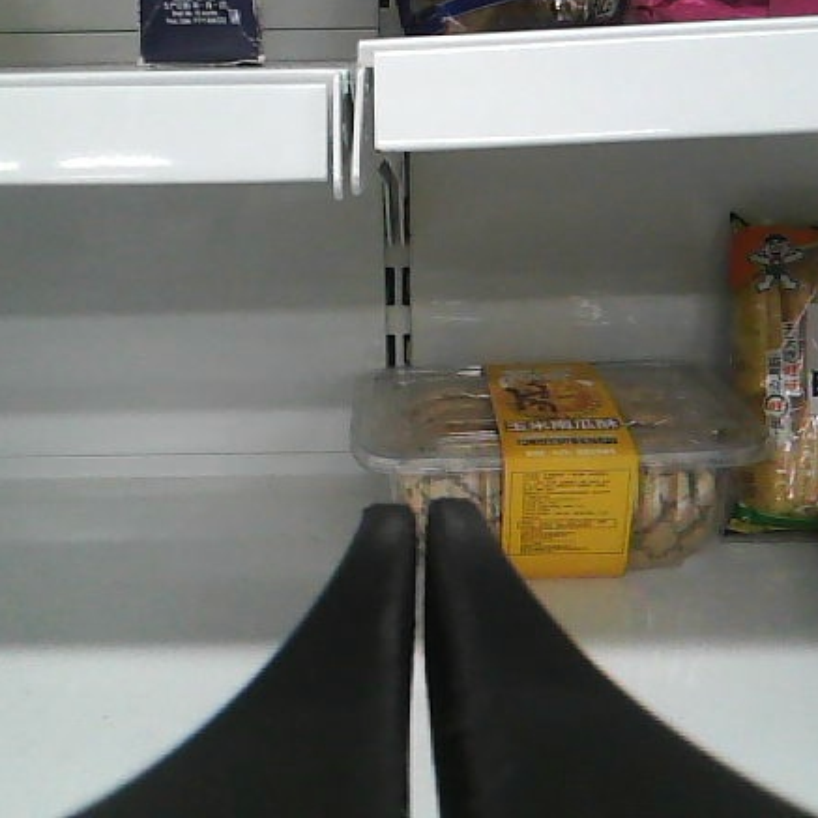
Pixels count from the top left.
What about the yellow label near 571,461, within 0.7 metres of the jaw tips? Yes
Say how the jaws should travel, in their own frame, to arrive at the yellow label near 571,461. Right by 0.088 metres / down by 0.174 metres / forward by 0.343 metres
